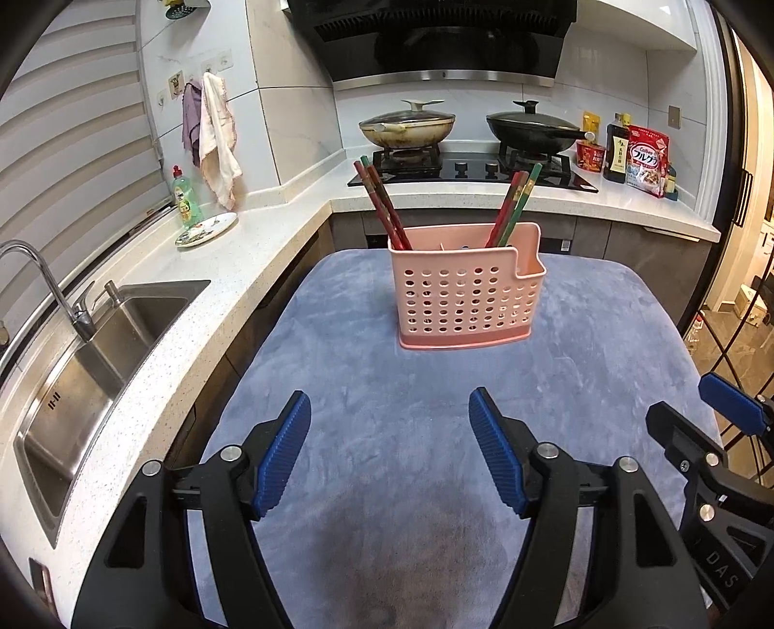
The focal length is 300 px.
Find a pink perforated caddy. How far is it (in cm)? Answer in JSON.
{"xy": [460, 293], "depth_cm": 33.4}
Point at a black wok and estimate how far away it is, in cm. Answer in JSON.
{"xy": [530, 132], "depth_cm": 68.5}
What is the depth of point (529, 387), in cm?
32.5
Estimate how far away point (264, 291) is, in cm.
50.2
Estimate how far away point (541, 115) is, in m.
0.697
